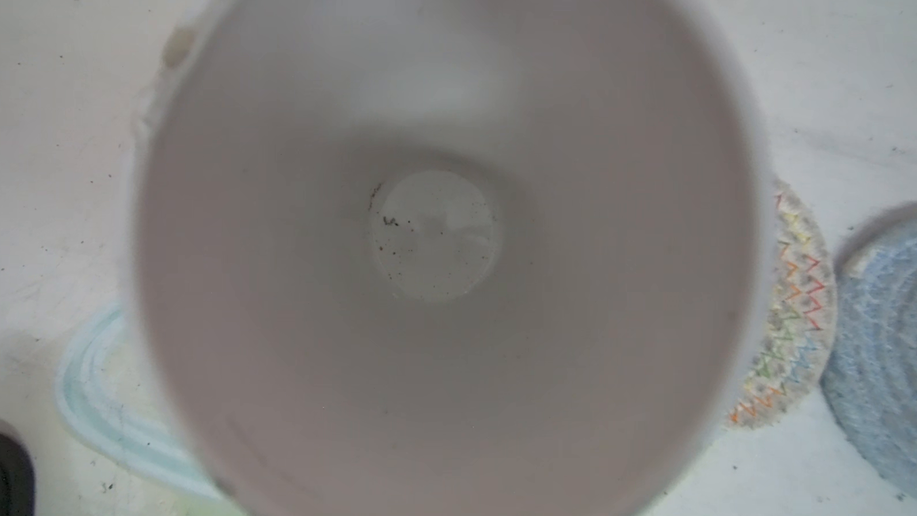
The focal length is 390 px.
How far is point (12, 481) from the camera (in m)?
0.14
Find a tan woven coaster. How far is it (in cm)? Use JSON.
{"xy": [790, 361], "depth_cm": 14.9}
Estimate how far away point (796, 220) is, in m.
0.16
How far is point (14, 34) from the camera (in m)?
0.18
